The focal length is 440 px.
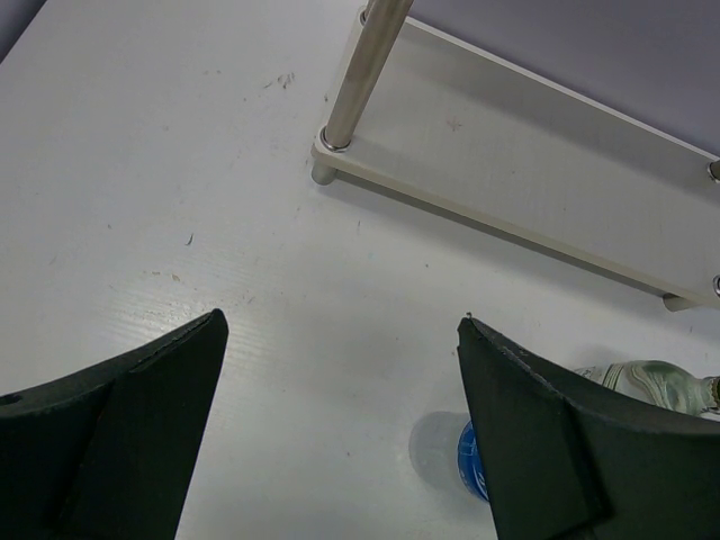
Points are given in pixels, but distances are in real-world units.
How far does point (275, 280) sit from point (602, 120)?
41.9cm

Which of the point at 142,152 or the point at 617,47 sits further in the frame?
the point at 617,47

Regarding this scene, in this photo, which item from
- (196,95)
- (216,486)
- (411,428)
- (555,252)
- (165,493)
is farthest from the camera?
(555,252)

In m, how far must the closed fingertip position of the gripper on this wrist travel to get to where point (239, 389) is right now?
0.26

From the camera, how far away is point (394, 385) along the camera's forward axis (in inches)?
16.46

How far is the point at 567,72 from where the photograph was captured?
57.6 cm

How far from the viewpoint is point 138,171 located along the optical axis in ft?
1.35

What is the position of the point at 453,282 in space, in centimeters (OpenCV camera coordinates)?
(10.2, 1.1, 46.9)

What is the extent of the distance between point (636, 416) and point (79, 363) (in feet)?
1.30

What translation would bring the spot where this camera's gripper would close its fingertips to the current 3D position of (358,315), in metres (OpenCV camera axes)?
(0.006, 0.024, 0.280)

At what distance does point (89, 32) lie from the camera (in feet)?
1.45

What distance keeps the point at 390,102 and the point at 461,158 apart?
0.09m

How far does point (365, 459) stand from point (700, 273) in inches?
16.50

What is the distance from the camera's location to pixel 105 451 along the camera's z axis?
0.264ft

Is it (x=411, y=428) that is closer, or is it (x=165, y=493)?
(x=165, y=493)

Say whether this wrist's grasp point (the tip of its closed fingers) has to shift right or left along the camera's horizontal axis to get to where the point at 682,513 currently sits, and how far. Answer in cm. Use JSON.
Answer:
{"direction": "right", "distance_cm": 4.4}

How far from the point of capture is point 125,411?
87 mm

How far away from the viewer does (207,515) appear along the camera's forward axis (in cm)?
34.5

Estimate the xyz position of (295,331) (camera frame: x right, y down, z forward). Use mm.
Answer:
(-58, 54, 408)

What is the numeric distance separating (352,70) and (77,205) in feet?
0.89

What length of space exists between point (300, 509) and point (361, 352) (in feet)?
0.47

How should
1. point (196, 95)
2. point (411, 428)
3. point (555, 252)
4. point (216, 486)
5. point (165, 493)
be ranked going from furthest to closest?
point (555, 252) > point (196, 95) > point (411, 428) > point (216, 486) > point (165, 493)

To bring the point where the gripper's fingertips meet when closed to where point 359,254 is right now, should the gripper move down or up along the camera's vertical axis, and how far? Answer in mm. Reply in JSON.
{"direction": "up", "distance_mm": 36}

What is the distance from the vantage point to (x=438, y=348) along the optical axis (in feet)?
1.45

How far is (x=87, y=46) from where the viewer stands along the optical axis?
1.431 ft

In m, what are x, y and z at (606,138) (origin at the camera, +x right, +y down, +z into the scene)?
(0.287, -0.155, 0.504)

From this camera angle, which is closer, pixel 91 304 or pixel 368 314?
pixel 91 304
